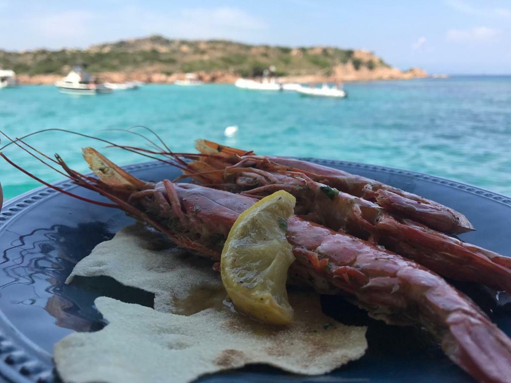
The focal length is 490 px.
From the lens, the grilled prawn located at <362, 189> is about 9.6 in away.
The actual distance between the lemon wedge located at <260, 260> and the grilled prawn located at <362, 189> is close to 2.6 in.
